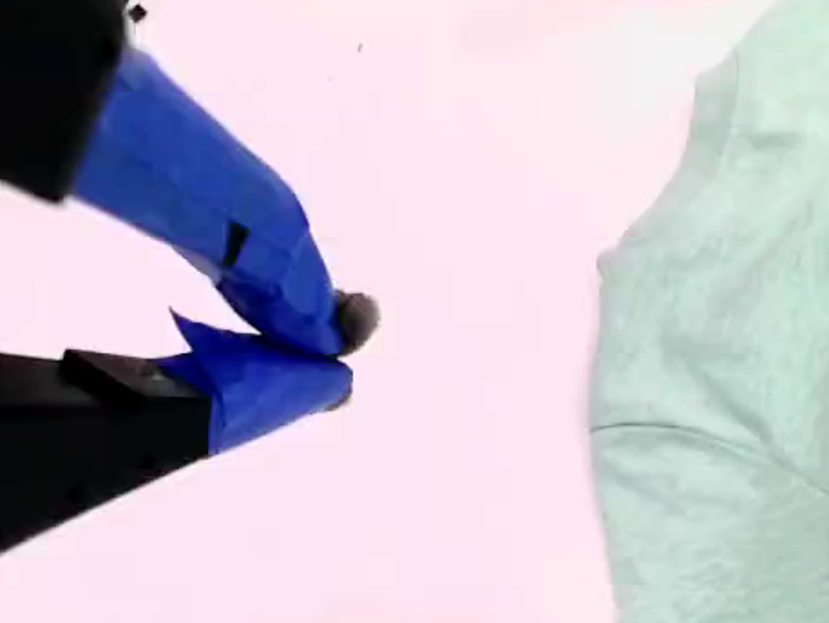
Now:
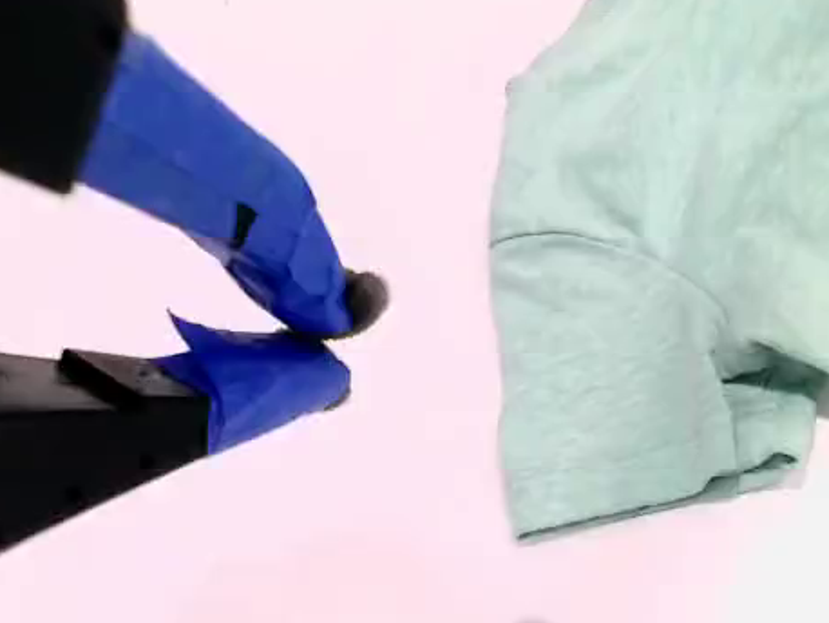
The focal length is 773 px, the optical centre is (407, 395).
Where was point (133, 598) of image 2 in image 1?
out of view
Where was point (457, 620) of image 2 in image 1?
out of view
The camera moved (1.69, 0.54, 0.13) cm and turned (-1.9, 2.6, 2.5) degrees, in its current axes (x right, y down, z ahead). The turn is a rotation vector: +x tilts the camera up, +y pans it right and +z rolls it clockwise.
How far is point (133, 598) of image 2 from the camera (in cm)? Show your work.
Same point in image 1: out of view, so can't triangulate
Depth ≈ 24.4 cm
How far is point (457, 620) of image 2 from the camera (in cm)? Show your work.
Same point in image 1: out of view, so can't triangulate
Depth ≈ 17.3 cm
